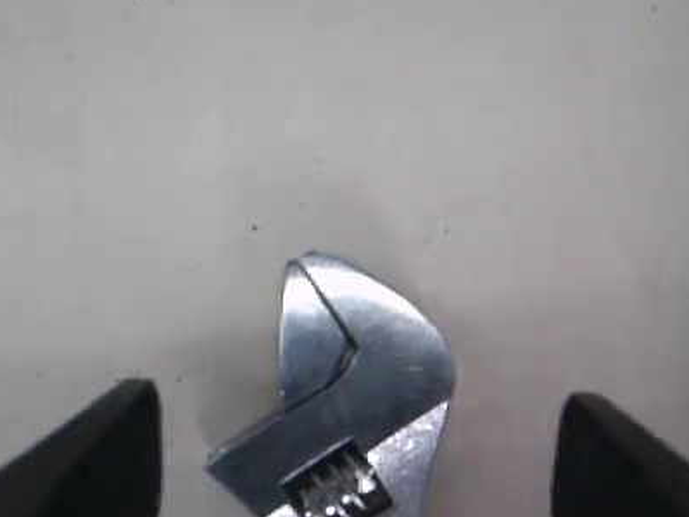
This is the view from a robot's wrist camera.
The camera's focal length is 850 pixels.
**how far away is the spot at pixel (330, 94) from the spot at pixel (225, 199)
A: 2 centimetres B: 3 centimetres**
B: 3 centimetres

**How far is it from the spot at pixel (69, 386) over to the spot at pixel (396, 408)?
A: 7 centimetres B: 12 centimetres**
A: 7 centimetres

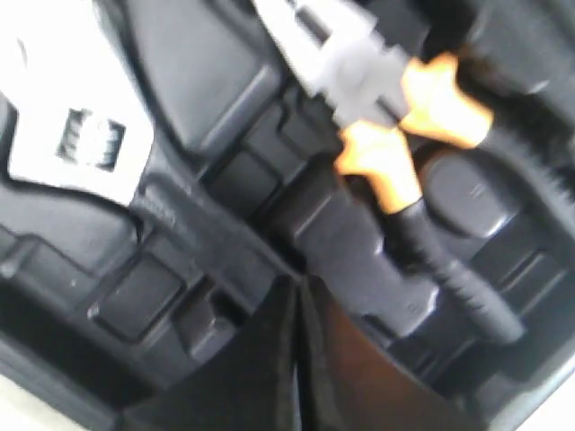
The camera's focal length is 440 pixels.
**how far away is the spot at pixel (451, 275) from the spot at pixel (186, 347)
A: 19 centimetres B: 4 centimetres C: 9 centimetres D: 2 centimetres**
C: 9 centimetres

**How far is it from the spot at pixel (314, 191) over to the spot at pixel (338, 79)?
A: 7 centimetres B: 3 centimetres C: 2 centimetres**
B: 3 centimetres

